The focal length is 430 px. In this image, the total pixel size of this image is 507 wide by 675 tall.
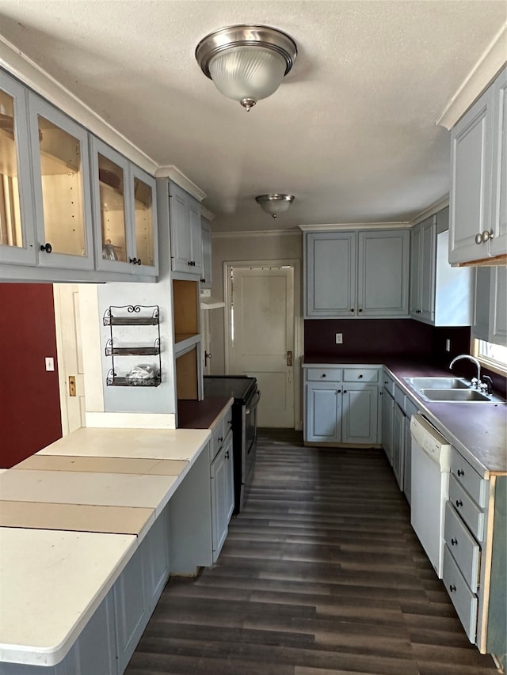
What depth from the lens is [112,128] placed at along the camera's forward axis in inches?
69.3

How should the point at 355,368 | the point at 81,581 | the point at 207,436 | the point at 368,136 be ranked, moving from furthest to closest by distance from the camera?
the point at 355,368 > the point at 207,436 > the point at 368,136 > the point at 81,581

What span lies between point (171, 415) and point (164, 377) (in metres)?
0.22

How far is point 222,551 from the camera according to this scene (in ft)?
8.92

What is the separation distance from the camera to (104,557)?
3.99 ft

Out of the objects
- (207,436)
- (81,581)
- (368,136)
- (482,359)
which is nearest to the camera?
(81,581)

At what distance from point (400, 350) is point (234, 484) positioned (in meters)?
2.61

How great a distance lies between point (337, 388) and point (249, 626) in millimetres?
2557

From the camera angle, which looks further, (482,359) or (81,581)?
(482,359)

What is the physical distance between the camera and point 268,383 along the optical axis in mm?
5117

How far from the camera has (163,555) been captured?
2.35 m

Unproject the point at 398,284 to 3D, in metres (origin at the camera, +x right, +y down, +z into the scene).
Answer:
(1.50, -0.55, 4.42)

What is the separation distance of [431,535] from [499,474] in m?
0.84

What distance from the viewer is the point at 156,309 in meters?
2.36

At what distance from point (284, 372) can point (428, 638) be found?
325 cm

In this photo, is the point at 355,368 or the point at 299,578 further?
the point at 355,368

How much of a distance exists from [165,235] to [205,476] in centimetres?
136

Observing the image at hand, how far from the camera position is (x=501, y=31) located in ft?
3.78

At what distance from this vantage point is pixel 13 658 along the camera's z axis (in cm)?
93

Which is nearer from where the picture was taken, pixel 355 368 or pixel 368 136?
pixel 368 136

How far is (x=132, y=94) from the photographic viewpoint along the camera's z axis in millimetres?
1496

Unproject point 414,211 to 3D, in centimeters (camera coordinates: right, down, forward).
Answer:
(141, -111, 376)

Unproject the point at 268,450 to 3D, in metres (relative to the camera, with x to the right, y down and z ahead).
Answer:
(0.16, 1.18, 4.45)
